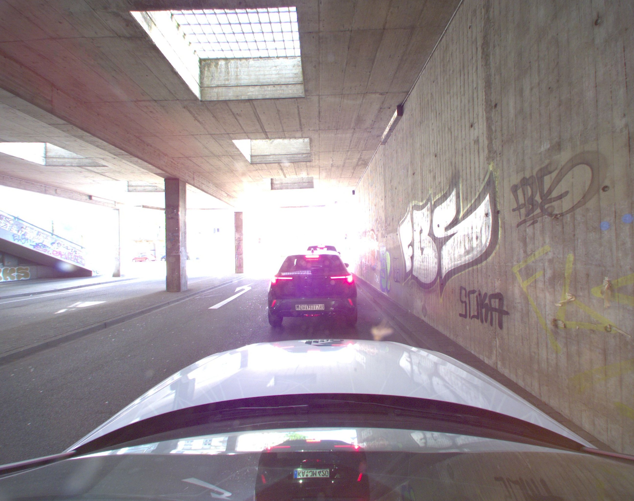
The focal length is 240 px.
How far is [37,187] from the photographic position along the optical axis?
11.1 m

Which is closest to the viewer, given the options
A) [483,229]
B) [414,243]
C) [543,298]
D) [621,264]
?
[621,264]

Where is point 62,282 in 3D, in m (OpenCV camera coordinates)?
(-14.29, 1.80, 13.12)

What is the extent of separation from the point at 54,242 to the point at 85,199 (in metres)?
2.93

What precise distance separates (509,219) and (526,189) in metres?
0.36

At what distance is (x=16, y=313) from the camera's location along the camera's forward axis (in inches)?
247

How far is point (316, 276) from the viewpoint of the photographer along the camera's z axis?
14.3 ft

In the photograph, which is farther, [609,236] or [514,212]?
[514,212]

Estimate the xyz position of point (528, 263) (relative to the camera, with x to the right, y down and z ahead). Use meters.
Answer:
(2.04, 0.14, 2.34)

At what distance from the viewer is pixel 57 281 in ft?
43.7

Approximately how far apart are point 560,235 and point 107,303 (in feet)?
31.2

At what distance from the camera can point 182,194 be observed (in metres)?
8.71

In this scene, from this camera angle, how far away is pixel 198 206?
16893 millimetres

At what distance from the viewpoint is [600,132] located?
1.73 meters

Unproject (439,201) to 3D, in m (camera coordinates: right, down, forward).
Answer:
(2.02, -0.80, 4.04)

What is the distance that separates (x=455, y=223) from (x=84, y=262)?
67.5 ft

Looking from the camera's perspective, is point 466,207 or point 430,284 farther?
point 430,284

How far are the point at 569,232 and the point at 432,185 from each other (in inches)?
99.6

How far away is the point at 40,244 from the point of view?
41.7ft

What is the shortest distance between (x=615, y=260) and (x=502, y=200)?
117 centimetres

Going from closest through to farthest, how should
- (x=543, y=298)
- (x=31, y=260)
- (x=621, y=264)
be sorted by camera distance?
1. (x=621, y=264)
2. (x=543, y=298)
3. (x=31, y=260)

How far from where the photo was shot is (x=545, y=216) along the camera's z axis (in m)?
2.17
